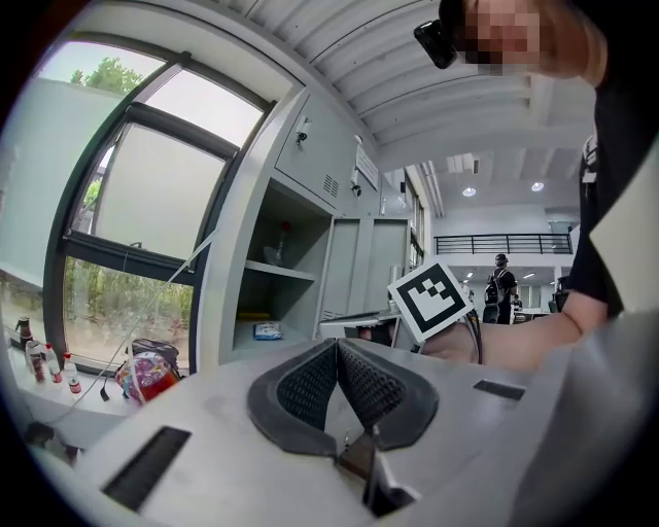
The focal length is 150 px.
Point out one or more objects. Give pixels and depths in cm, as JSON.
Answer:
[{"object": "packet", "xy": [266, 330], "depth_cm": 41.1}]

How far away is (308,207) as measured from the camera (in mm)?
467

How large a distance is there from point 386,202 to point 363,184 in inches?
10.62

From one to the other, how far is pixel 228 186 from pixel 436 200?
6.553 meters

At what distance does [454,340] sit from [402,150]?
2038mm

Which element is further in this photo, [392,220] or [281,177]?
[392,220]

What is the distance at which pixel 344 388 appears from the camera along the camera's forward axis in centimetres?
9.0

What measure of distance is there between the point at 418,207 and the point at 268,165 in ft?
20.749

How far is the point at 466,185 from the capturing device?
159.44 inches

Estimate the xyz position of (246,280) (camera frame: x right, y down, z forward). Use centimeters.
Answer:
(-39.1, 8.2, 66.6)

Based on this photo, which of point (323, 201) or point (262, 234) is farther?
point (262, 234)

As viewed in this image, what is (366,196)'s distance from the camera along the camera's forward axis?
685 mm

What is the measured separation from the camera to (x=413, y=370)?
61 mm

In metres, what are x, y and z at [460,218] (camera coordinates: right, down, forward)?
(5.347, -1.826, 5.195)

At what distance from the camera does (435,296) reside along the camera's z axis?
0.133m

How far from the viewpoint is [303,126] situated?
0.404 meters

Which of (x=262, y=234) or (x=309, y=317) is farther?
(x=262, y=234)

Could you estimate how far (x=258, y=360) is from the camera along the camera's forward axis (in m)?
0.072
